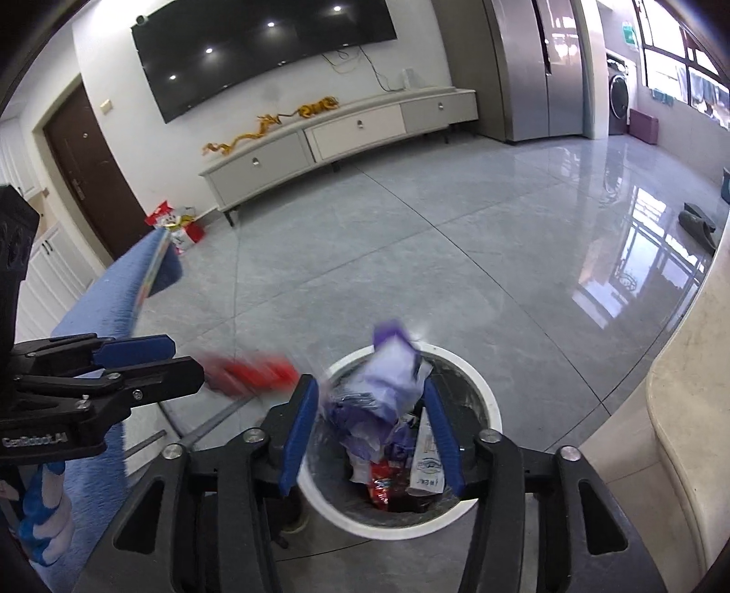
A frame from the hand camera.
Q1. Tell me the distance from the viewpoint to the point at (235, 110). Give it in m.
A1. ~1.257 m

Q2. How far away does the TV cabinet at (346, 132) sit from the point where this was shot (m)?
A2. ~1.403 m

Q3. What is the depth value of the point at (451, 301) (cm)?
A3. ~73.6 cm

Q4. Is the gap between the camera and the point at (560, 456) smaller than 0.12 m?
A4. yes

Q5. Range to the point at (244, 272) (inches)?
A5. ~43.6 in

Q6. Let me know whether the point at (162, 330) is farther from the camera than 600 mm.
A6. yes

